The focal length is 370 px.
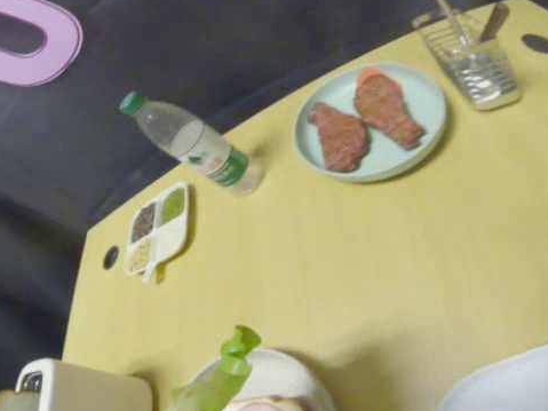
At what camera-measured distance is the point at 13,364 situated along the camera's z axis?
2.190 ft

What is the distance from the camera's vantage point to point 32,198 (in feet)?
2.722

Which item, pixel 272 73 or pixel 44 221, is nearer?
pixel 272 73

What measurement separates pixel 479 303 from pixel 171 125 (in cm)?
40.0

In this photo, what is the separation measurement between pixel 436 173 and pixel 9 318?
948 mm

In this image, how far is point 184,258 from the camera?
0.553 meters

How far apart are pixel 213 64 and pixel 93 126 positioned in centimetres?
29.2

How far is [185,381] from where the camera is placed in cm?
40.2

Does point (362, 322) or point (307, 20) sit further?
point (307, 20)

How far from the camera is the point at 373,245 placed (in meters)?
0.385

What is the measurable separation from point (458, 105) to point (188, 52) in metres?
0.449

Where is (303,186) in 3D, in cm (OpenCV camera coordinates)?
(4.0, -3.0, 50.1)

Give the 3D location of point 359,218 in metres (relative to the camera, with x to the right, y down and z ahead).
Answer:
(0.097, 0.013, 0.417)

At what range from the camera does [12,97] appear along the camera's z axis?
1.982 ft

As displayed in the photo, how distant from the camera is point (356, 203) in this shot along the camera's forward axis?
1.422ft

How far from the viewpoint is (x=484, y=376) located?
236mm

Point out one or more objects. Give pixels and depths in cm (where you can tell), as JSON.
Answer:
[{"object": "round plate", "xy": [315, 406], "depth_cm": 29.5}, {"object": "leafy greens", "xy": [217, 382]}]

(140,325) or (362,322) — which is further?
(140,325)
